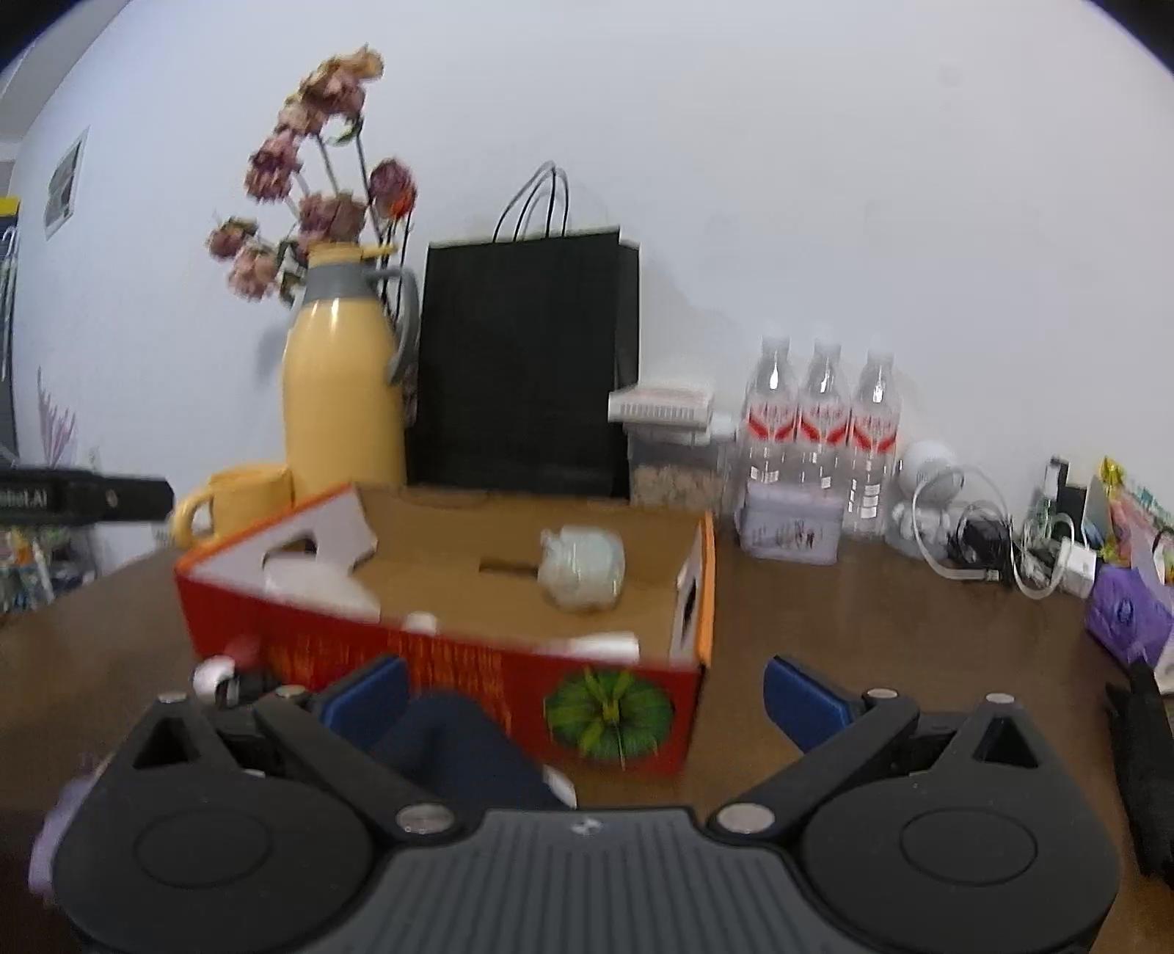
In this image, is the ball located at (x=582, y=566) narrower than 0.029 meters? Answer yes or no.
no

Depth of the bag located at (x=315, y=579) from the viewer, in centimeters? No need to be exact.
33 centimeters

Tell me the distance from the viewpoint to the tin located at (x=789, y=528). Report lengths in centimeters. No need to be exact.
53 centimeters

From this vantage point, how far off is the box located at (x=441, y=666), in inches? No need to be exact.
10 inches

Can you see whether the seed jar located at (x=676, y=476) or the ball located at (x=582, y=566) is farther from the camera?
the seed jar

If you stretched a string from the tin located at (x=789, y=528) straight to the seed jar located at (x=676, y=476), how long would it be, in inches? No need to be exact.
5 inches

